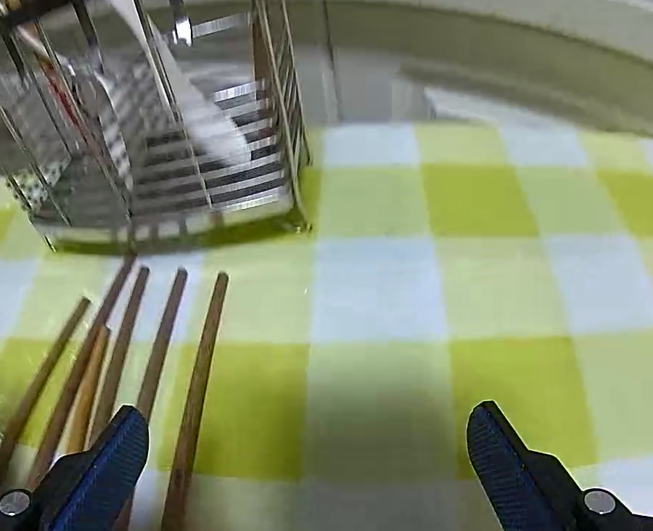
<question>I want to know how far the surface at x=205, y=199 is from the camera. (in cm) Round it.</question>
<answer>~19 centimeters</answer>
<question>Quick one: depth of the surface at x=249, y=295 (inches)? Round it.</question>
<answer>~8 inches</answer>
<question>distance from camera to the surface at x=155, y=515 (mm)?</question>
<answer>~139 millimeters</answer>
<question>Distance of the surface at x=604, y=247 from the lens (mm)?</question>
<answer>~201 millimeters</answer>
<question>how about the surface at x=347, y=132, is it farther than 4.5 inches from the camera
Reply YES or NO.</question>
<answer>YES</answer>
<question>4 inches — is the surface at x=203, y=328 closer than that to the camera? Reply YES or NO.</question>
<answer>NO</answer>
